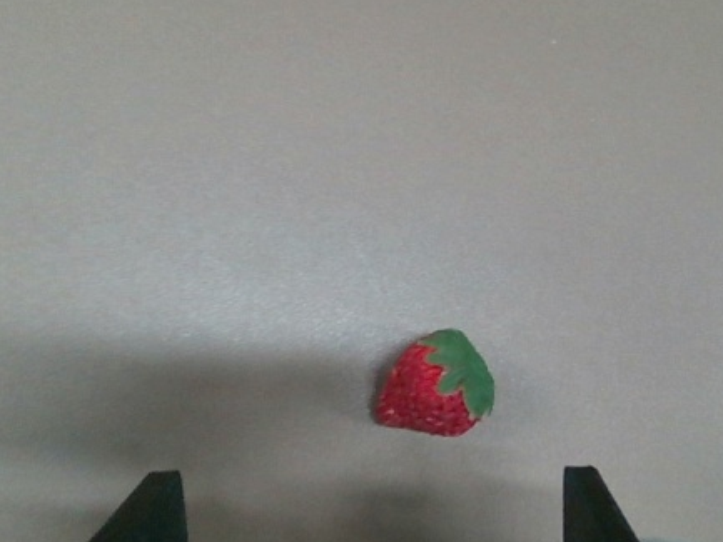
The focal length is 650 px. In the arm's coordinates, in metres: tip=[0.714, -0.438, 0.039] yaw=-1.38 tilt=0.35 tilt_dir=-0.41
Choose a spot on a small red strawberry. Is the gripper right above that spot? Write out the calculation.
Small red strawberry: pixel (438, 391)
Where the gripper would land: (356, 470)
Offset right in the image ≈ 0.020 m
Offset up in the image ≈ 0.026 m
Image right, in the arm's axes = (cos(yaw), sin(yaw)) = (cos(-1.38), sin(-1.38)) = (0.190, -0.982)
Image up, in the arm's axes = (-sin(yaw), cos(yaw)) = (0.982, 0.190)
Move = offset right × image right + offset up × image up = 0.020 × (0.190, -0.982) + 0.026 × (0.982, 0.190) = (0.029, -0.015) m
Goal = tip + move = (0.714, -0.438) + (0.029, -0.015) = (0.743, -0.453) m
Distance to move = √(0.029² + (-0.015)²) = 0.033 m
Lined up (within 0.02 m)? 0.033 ≥ 0.02, so no
